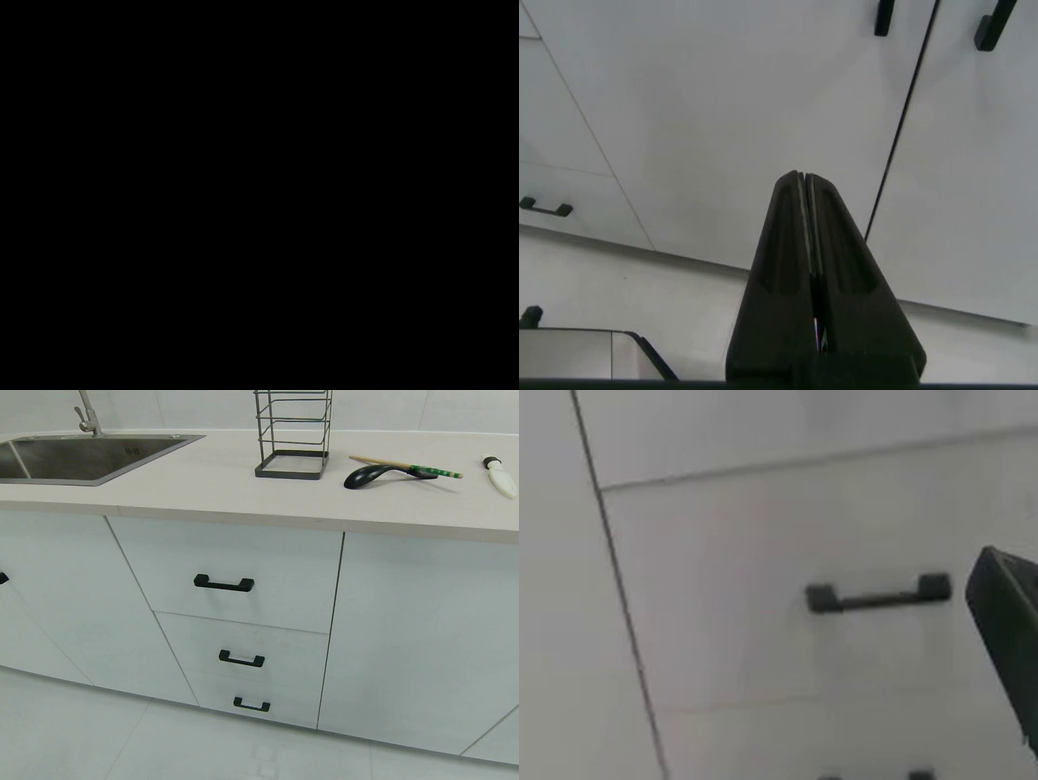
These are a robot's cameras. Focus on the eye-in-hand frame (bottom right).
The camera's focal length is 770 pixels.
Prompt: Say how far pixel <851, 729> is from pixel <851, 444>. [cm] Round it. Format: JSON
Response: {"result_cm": 28}

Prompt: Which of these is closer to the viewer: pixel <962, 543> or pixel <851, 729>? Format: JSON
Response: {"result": "pixel <962, 543>"}

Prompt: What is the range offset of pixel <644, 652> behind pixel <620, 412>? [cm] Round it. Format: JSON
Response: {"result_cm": 11}

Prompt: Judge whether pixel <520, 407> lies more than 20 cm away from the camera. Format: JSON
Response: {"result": true}

